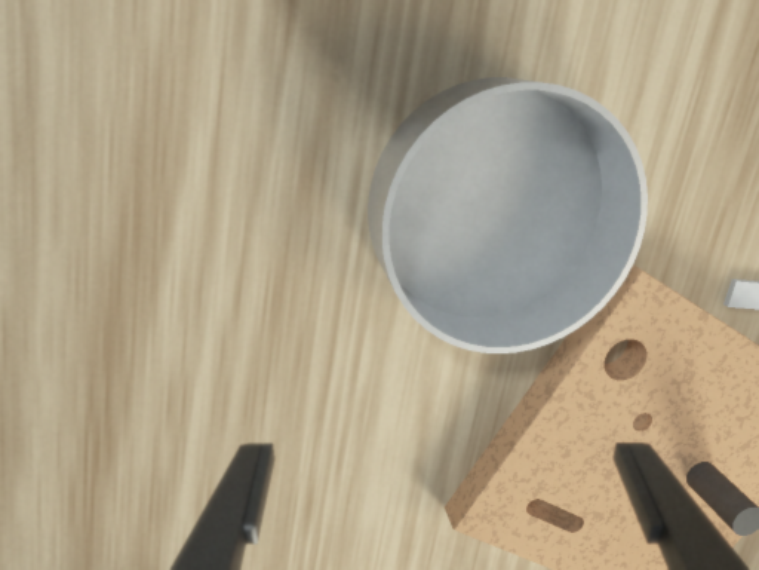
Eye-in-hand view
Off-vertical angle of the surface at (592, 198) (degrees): 90
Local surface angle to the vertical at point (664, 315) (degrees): 90
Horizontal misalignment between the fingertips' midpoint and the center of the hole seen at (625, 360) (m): 0.146
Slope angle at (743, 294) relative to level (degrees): 0
